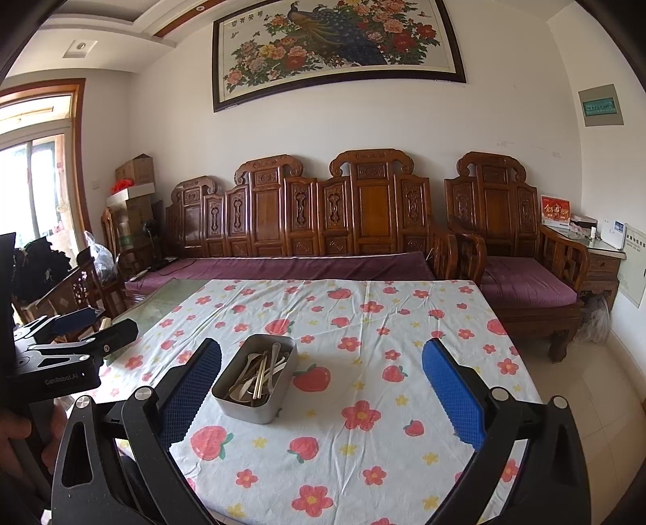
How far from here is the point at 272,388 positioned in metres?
0.456

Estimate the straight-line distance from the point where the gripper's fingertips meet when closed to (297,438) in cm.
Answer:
33.6

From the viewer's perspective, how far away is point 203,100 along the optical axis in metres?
1.491

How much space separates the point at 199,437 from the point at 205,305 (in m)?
0.562

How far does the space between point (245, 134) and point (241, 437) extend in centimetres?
180.5

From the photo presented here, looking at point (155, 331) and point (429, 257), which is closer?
point (155, 331)

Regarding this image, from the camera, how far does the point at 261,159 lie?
1559 mm

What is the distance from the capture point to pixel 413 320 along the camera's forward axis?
25.44 inches

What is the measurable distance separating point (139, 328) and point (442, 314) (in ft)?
3.275

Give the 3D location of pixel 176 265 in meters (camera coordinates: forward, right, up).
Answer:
(1.696, -1.122, 0.058)

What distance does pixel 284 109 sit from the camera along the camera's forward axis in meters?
1.421

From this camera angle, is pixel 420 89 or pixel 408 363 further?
pixel 420 89

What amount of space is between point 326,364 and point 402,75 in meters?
1.647

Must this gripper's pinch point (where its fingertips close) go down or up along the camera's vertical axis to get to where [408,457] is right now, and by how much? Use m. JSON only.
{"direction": "down", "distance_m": 0.254}

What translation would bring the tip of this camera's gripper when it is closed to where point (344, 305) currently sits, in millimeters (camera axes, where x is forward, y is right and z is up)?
(630, 68, -66)

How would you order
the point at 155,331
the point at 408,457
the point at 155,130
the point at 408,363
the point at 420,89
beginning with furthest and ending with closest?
the point at 155,130, the point at 420,89, the point at 155,331, the point at 408,363, the point at 408,457

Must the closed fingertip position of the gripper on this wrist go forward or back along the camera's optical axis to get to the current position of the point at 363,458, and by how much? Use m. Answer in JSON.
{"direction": "forward", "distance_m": 0.177}

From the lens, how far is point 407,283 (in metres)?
0.853

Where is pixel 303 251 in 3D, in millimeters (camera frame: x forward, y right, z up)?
(1611, -118, 134)

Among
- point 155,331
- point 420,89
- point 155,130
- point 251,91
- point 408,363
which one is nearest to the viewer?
point 408,363

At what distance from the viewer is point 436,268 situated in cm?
114.1

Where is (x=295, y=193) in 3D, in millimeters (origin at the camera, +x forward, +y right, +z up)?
(1560, -171, 516)

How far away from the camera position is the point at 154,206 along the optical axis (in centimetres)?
189.8

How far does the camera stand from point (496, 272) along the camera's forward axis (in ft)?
3.348

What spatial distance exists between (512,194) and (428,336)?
1.299 m

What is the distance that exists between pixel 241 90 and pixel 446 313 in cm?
189.0

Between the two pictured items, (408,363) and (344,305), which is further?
(344,305)
